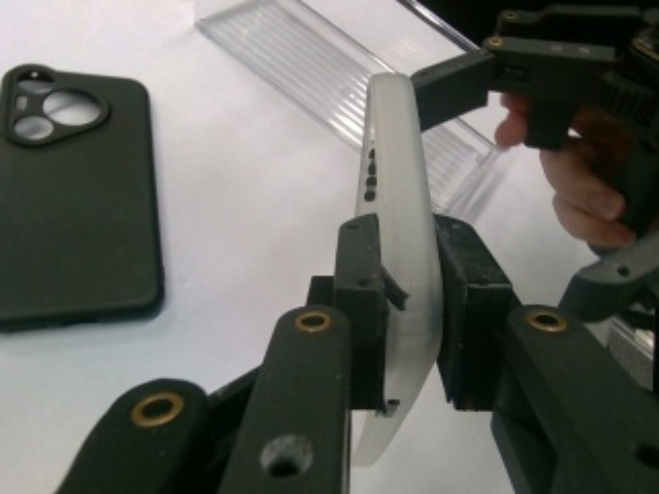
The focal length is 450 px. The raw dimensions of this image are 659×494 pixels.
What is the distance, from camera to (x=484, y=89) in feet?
0.61

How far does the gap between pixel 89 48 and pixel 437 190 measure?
0.27m

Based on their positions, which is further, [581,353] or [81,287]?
[81,287]

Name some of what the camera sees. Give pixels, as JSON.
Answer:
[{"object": "case", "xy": [398, 256]}]

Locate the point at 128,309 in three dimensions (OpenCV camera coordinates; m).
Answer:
(-0.097, 0.031, 0.223)

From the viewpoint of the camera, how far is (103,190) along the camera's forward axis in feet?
0.82

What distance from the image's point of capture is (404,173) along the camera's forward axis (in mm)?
108

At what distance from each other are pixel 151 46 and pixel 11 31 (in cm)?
8.3

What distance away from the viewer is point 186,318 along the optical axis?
237mm

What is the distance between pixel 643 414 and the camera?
0.164 feet

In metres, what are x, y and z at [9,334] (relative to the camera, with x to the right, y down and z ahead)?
(-0.144, 0.040, 0.209)

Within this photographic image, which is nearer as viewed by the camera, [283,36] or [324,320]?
[324,320]

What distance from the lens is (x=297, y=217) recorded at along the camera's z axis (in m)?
0.29

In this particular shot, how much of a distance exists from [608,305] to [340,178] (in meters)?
0.24

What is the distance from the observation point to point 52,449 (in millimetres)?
192

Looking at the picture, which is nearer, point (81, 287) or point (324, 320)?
point (324, 320)

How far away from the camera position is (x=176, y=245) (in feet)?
0.84

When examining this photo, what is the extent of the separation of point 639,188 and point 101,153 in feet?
0.90
